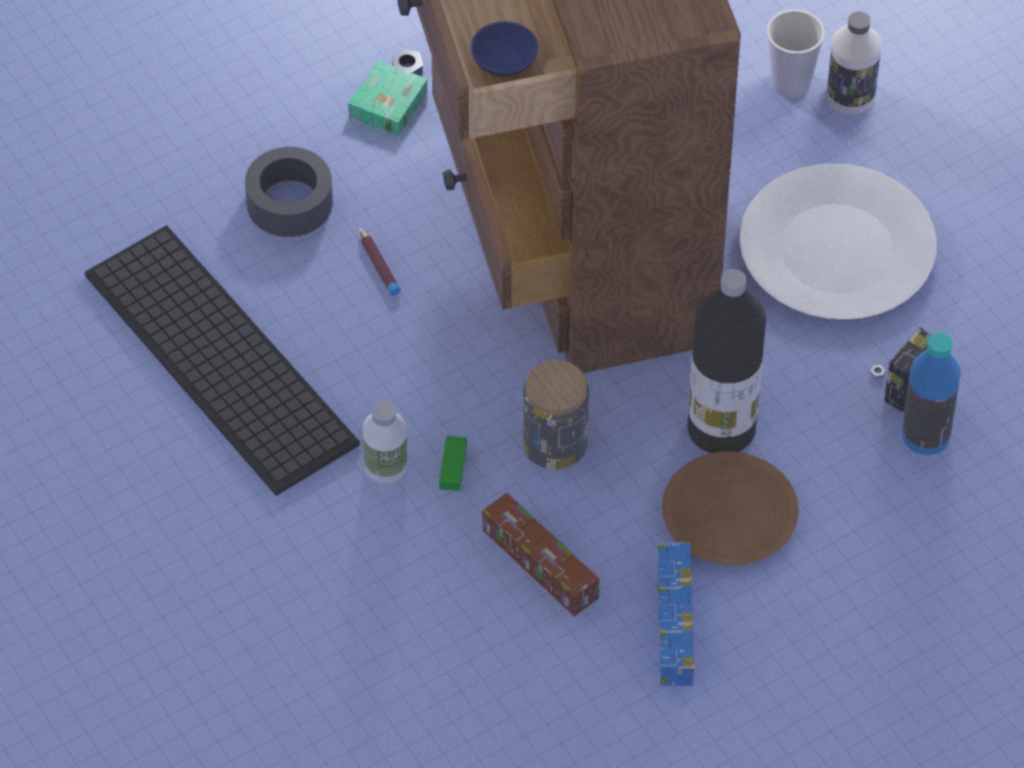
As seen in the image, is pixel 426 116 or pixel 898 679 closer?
pixel 898 679

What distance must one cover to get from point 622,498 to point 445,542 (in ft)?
0.760

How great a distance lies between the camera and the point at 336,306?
5266mm

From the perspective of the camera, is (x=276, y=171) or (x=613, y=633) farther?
(x=276, y=171)

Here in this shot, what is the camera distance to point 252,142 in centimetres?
542.5

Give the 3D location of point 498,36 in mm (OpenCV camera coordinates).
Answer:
(-16, -418, 4878)

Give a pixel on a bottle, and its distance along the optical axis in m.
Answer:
(854, 65), 5.377 m

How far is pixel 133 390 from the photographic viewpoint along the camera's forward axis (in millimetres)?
5185

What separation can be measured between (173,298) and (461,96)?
2.230ft

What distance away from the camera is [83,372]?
5.202 metres

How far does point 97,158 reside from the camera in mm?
5408

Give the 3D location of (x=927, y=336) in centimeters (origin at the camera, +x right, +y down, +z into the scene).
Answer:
(52.7, -6.0, 513.3)

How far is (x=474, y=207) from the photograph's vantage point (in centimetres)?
514.2

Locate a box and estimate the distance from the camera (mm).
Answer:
(675, 614), 4940 mm

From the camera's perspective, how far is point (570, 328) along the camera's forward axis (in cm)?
513.8

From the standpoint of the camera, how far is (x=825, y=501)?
5.090m

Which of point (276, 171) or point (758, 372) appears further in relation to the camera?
point (276, 171)

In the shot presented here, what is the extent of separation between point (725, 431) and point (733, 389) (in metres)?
0.090

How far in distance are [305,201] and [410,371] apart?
282 millimetres
